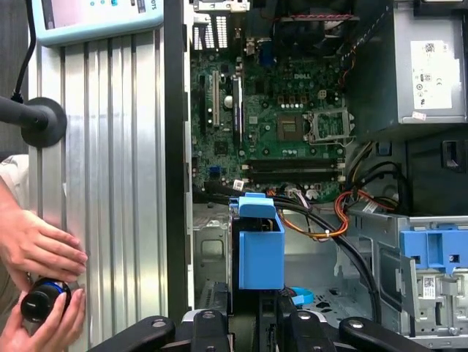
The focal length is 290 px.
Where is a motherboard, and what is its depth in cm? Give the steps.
Pixel: (293, 125)
Endpoints: (267, 188), (273, 60)
Size in pixels = sqrt((273 - 267)^2 + (188 - 60)^2) = 128 px
True size: about 20.7 cm
Distance from the camera = focal length * true size / size in pixels = 290 * 20.7 / 128 = 46.9 cm
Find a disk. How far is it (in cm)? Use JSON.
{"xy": [261, 253], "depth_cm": 12.8}
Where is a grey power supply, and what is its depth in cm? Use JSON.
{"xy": [431, 66], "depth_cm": 32.3}
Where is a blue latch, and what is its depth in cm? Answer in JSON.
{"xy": [431, 253], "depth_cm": 31.0}
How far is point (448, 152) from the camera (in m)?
0.325
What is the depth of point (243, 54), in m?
0.461
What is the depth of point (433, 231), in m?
0.307
